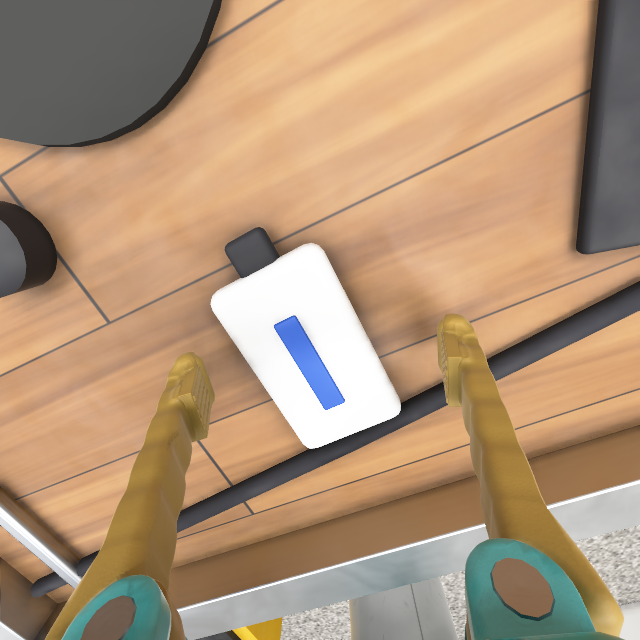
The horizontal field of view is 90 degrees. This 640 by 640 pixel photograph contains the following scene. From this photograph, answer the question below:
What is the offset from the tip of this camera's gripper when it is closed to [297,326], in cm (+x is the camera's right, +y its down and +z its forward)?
(-1.3, -1.8, -0.6)

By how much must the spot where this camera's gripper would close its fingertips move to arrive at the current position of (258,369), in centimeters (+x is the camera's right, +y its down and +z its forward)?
(-3.6, 0.7, 0.8)

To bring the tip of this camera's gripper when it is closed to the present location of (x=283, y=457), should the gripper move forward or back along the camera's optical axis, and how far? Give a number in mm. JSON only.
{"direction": "forward", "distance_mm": 55}

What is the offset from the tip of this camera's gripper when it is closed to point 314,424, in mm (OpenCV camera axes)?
(-4, 43, 21)

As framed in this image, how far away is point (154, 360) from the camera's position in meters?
0.203

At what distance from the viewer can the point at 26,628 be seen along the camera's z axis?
0.901ft

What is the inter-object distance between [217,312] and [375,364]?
0.093 metres

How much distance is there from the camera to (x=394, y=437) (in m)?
0.222

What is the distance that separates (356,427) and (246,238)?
129 mm

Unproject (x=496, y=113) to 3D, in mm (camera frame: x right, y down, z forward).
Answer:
(84, -98, 151)

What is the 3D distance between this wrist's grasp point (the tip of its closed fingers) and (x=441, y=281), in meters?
0.081

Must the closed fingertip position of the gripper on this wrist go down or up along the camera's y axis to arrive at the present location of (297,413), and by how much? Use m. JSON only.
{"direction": "down", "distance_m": 0.036}

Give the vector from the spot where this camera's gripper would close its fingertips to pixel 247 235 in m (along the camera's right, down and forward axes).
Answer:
(-0.038, -0.065, -0.013)

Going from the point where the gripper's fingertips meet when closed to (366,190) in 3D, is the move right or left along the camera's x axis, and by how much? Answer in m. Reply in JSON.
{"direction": "right", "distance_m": 0.024}

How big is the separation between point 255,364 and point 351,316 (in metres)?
0.062

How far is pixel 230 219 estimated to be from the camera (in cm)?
17.0

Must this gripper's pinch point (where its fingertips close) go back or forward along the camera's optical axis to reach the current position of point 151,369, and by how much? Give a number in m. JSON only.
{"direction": "forward", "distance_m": 0.030}

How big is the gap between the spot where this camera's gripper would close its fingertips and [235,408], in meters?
0.080

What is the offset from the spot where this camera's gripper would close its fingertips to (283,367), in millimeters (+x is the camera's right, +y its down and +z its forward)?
(-22, 6, 7)

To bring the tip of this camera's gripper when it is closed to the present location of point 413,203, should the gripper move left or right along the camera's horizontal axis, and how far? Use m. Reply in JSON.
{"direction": "right", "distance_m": 0.048}
